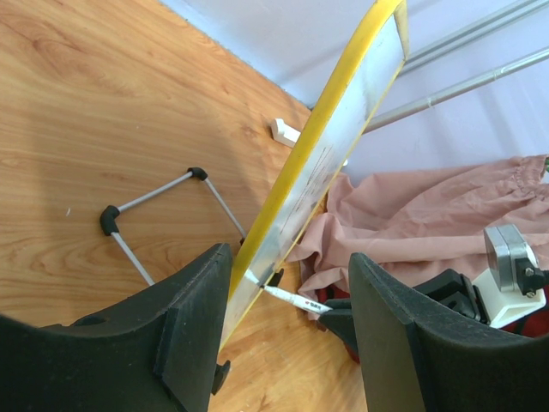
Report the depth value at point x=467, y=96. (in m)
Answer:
0.811 m
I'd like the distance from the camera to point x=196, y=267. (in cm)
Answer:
11.7 cm
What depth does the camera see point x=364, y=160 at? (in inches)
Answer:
36.2 in
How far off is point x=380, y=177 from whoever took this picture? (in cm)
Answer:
84.9 cm
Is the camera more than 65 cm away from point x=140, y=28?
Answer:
no
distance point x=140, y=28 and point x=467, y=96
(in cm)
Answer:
70.2 cm
